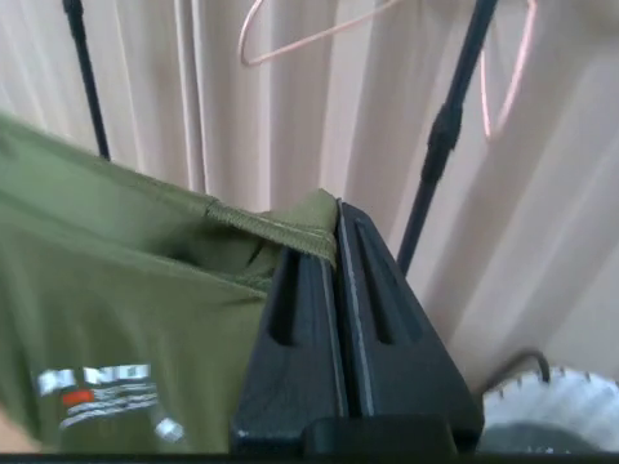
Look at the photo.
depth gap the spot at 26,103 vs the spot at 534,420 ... 11.6 in.
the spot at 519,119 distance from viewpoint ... 24.3 in.
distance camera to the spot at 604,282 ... 28.4 in.
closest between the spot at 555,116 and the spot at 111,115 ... The spot at 555,116.
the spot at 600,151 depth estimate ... 23.6 in.
